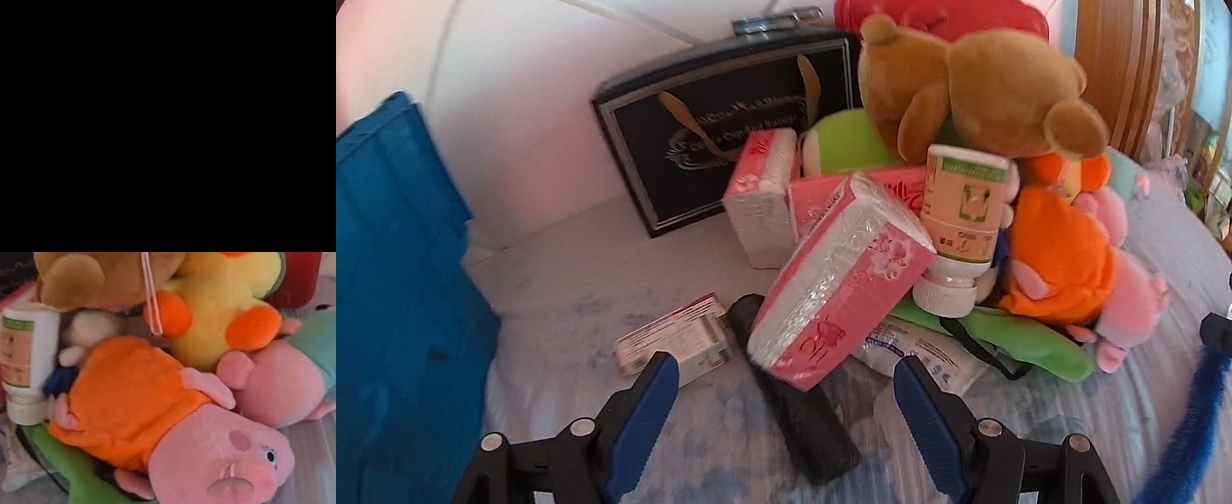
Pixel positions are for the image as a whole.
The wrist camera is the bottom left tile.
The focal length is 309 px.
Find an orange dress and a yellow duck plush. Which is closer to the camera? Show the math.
Orange dress: pixel (128, 395), depth: about 23.3 cm
Yellow duck plush: pixel (226, 292), depth: about 26.6 cm
Depths: 23.3 < 26.6
Closer: orange dress
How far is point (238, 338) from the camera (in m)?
0.273
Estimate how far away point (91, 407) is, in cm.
22.6
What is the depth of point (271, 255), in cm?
27.2
